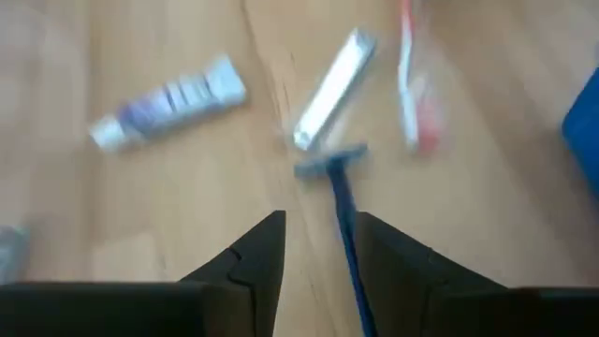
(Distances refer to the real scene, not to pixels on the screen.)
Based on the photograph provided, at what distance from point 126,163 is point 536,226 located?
23.5 cm

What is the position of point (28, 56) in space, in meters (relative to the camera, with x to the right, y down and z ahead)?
(-0.224, -0.095, 0.252)

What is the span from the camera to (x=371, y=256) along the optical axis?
8.8cm

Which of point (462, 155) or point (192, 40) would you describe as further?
point (192, 40)

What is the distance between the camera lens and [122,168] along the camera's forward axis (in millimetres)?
198

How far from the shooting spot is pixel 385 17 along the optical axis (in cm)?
20.0

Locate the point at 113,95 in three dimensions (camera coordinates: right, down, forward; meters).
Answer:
(-0.134, -0.054, 0.220)

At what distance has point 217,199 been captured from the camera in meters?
0.178

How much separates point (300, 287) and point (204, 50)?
175 millimetres

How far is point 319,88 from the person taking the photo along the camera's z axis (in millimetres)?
186

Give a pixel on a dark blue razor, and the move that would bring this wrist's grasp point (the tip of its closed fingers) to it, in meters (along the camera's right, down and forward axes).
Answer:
(342, 209), offset (0.013, 0.002, 0.049)

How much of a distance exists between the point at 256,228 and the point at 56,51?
0.272 m

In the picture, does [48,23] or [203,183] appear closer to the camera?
[203,183]

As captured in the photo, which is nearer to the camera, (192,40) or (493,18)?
(493,18)

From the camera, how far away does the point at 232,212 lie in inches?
6.86

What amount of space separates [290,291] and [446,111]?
0.429 feet

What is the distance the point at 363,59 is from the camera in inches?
7.38

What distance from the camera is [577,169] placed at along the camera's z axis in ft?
0.490
